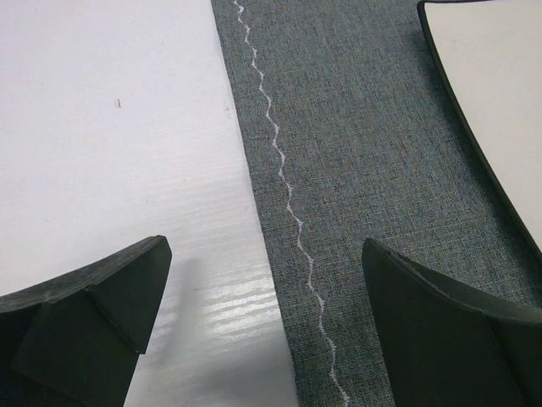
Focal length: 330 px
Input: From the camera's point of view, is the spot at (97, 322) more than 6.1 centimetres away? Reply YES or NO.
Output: YES
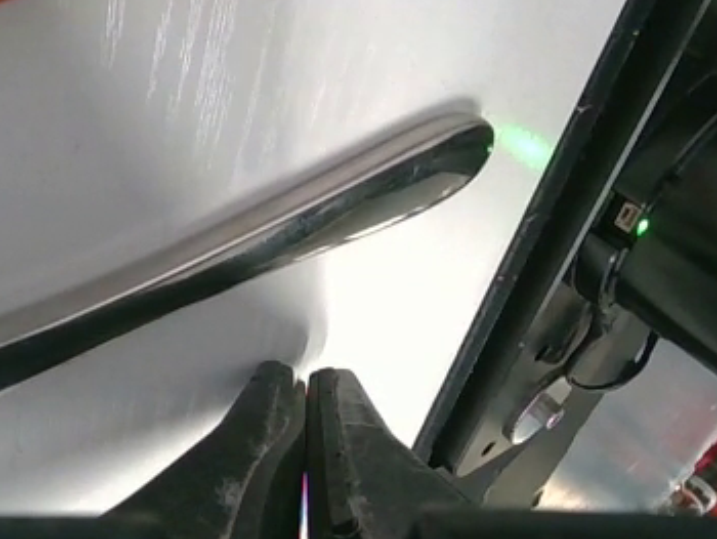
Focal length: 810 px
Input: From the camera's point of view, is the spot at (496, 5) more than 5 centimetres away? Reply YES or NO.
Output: YES
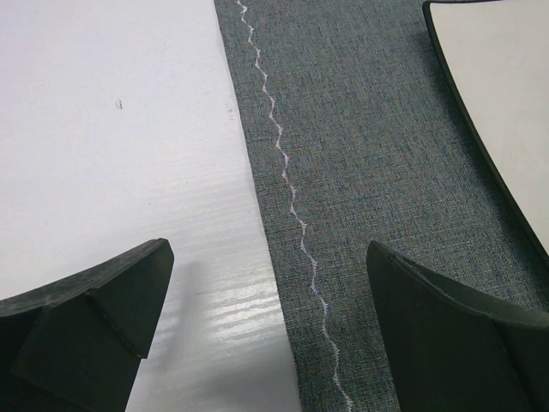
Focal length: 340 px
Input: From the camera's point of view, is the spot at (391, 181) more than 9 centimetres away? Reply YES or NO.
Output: YES
